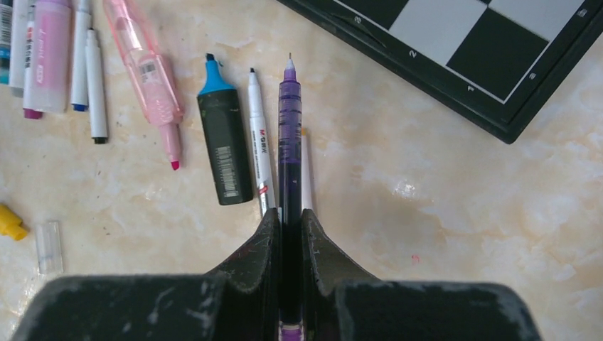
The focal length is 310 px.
What depth would a depth sensor at the camera report for pixel (404, 315) in metres? Round it. Answer: 0.03m.
Say how far pixel (531, 281) is from pixel (404, 315). I need it in metres. Round it. Answer: 0.20m.
From this vantage point, how far off is pixel (531, 281) in metres? Round it. Answer: 0.18m.
What's the depth of pixel (329, 69) in this frame in metres? Round it. Answer: 0.19m.
